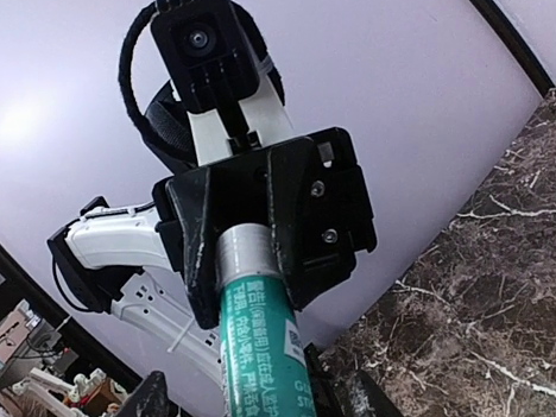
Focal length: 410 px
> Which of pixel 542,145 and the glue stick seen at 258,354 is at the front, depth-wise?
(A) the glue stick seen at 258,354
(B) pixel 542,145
(A) the glue stick seen at 258,354
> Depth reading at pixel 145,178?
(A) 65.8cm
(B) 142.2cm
(A) 65.8cm
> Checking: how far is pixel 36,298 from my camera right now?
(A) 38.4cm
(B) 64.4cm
(B) 64.4cm
